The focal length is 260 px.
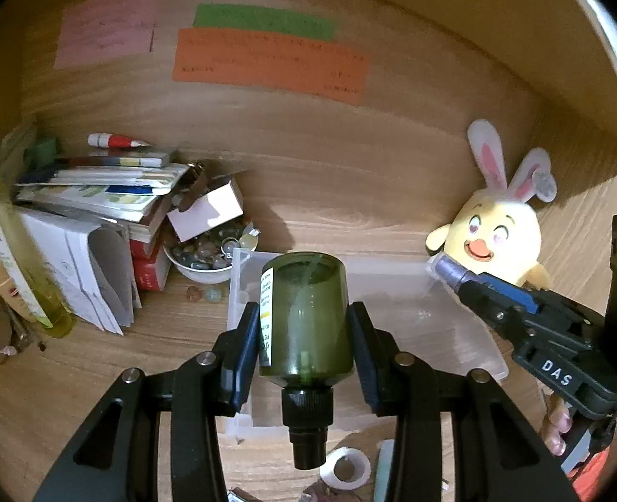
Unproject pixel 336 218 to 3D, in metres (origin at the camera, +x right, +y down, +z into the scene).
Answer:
(0.039, -0.045, 0.359)

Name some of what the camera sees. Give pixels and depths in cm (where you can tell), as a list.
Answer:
- wooden desk [95,377]
- dark green bottle [307,313]: 9.5 cm
- clear plastic bin [434,309]

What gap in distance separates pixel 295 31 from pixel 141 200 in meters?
0.219

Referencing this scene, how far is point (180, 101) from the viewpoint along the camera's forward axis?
0.222 meters

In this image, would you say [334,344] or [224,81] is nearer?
[334,344]

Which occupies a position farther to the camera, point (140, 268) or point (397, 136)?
point (397, 136)

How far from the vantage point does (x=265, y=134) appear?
0.876 feet

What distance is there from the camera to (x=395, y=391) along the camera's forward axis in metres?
0.066

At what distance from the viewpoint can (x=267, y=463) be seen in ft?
0.528

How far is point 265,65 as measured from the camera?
21.6 cm

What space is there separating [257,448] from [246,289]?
0.522 ft

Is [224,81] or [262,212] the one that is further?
[262,212]

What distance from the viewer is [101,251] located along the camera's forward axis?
158mm

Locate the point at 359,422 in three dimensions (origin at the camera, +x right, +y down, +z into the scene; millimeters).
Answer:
(33, 113, 143)

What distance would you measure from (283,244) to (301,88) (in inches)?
8.27

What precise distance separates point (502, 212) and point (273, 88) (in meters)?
0.320

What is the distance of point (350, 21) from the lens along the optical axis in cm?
19.1

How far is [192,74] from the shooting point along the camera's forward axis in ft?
0.674
